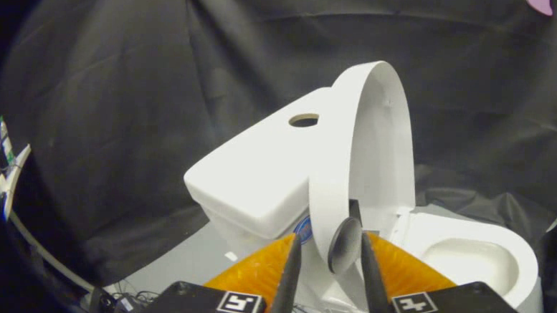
- range to point 480,132 (m): 0.69
- point 514,102 camera distance (m): 0.52
- Euclidean point 513,44–point 210,56 (m): 1.40
- measured distance point 514,102 to point 426,198 (m): 0.75
